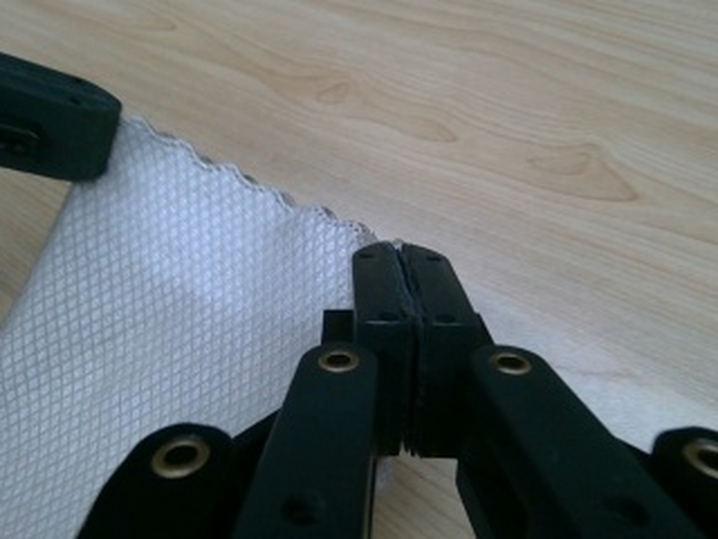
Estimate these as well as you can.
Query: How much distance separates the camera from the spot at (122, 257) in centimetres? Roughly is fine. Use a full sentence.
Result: The range from the camera to the spot at (122, 257) is 13 cm.
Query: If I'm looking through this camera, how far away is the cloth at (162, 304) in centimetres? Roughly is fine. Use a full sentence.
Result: The image puts the cloth at (162, 304) at a depth of 13 cm.
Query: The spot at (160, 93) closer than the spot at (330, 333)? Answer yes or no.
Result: no
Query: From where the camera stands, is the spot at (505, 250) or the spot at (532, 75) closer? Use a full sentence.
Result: Of the spot at (505, 250) and the spot at (532, 75), the shallower in depth is the spot at (505, 250).
